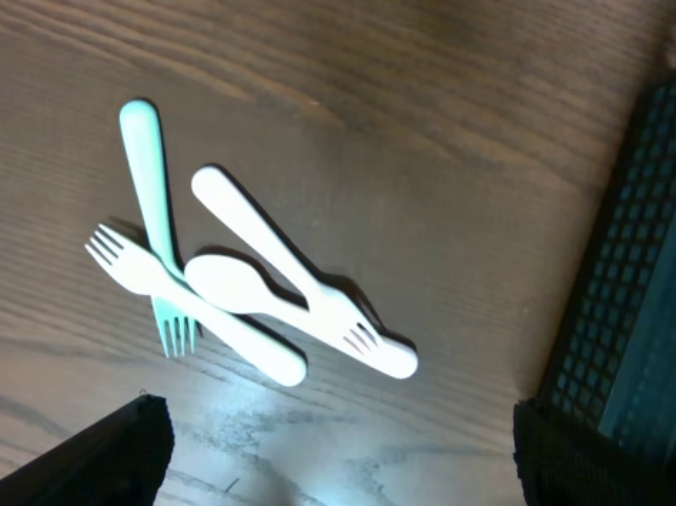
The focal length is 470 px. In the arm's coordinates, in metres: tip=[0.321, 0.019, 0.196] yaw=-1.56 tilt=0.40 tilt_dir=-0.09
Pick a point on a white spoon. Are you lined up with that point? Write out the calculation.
White spoon: at (224, 278)
Spot straight below the gripper: (321, 293)
Offset right in the image ≈ -0.061 m
Offset up in the image ≈ 0.009 m
Image right, in the arm's axes = (cos(yaw), sin(yaw)) = (cos(-1.56), sin(-1.56)) = (0.011, -1.000)
Image up, in the arm's axes = (-sin(yaw), cos(yaw)) = (1.000, 0.011)
Move = offset right × image right + offset up × image up = -0.061 × (0.011, -1.000) + 0.009 × (1.000, 0.011) = (0.008, 0.061) m
Goal = tip + move = (0.321, 0.019) + (0.008, 0.061) = (0.329, 0.080) m
Distance to move = √(0.008² + 0.061²) = 0.062 m
Lined up (within 0.02 m)? 0.062 ≥ 0.02, so no
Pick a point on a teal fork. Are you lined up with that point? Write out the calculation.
Teal fork: at (139, 120)
Spot straight below the gripper: (321, 293)
Offset right in the image ≈ -0.113 m
Offset up in the image ≈ 0.105 m
Image right, in the arm's axes = (cos(yaw), sin(yaw)) = (cos(-1.56), sin(-1.56)) = (0.011, -1.000)
Image up, in the arm's axes = (-sin(yaw), cos(yaw)) = (1.000, 0.011)
Move = offset right × image right + offset up × image up = -0.113 × (0.011, -1.000) + 0.105 × (1.000, 0.011) = (0.104, 0.114) m
Goal = tip + move = (0.321, 0.019) + (0.104, 0.114) = (0.425, 0.133) m
Distance to move = √(0.104² + 0.114²) = 0.154 m
Lined up (within 0.02 m)? 0.154 ≥ 0.02, so no
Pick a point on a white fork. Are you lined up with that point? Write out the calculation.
White fork: at (129, 262)
Spot straight below the gripper: (321, 293)
Offset right in the image ≈ -0.118 m
Offset up in the image ≈ 0.018 m
Image right, in the arm's axes = (cos(yaw), sin(yaw)) = (cos(-1.56), sin(-1.56)) = (0.011, -1.000)
Image up, in the arm's axes = (-sin(yaw), cos(yaw)) = (1.000, 0.011)
Move = offset right × image right + offset up × image up = -0.118 × (0.011, -1.000) + 0.018 × (1.000, 0.011) = (0.017, 0.118) m
Goal = tip + move = (0.321, 0.019) + (0.017, 0.118) = (0.338, 0.137) m
Distance to move = √(0.017² + 0.118²) = 0.119 m
Lined up (within 0.02 m)? 0.119 ≥ 0.02, so no
